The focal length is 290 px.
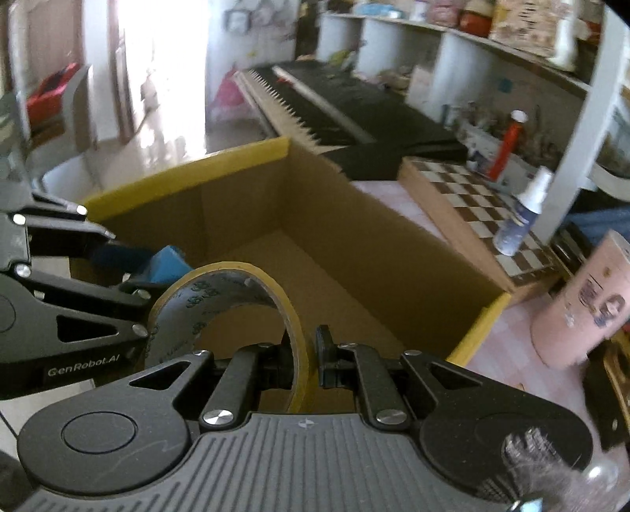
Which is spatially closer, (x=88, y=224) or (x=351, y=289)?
(x=88, y=224)

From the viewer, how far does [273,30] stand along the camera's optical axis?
177.5 centimetres

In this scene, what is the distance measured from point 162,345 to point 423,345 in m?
0.203

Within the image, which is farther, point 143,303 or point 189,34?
point 189,34

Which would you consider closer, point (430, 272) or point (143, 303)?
point (143, 303)

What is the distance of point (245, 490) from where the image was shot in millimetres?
36

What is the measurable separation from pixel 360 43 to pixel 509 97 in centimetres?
51.3

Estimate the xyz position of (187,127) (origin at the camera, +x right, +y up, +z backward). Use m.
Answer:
(-1.072, 1.230, -2.335)

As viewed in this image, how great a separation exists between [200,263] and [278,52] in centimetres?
236.7

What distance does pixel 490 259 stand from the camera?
299mm

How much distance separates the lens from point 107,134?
196.3cm

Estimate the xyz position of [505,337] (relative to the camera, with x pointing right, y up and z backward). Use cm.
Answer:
(22.9, -8.6, -27.0)

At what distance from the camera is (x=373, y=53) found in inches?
31.53

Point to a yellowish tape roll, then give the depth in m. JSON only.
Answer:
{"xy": [236, 292], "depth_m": 0.135}

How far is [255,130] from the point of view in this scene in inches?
91.02

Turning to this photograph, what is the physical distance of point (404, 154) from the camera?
0.463 m

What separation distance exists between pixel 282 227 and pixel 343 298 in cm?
11.3

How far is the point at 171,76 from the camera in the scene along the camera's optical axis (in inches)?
83.74
